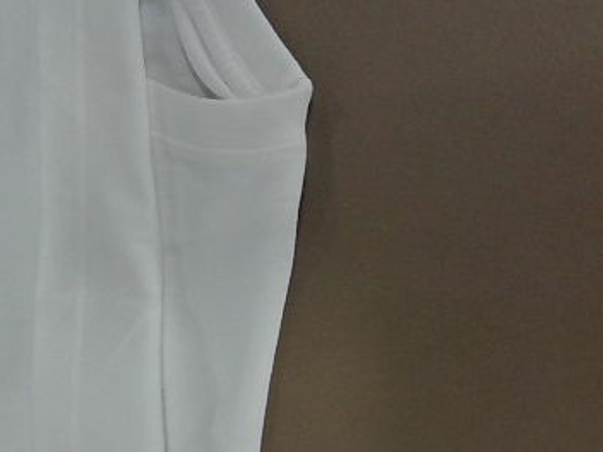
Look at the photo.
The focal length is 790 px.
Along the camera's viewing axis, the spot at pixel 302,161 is 31.5 cm out.
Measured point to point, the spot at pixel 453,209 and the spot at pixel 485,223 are 1.3 cm apart.
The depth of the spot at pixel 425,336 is 30.1 cm.
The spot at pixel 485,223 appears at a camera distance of 30.0 cm.
